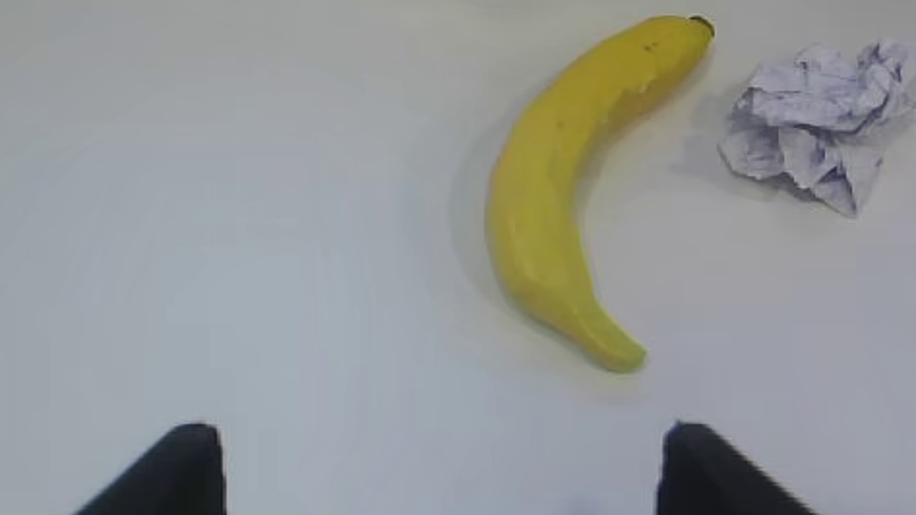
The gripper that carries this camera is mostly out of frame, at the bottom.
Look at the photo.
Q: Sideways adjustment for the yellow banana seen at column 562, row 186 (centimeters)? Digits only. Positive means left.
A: -5.3
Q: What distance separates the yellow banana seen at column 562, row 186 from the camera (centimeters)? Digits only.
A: 38.7
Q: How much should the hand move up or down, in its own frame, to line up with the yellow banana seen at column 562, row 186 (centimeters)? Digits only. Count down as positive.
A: 4.5
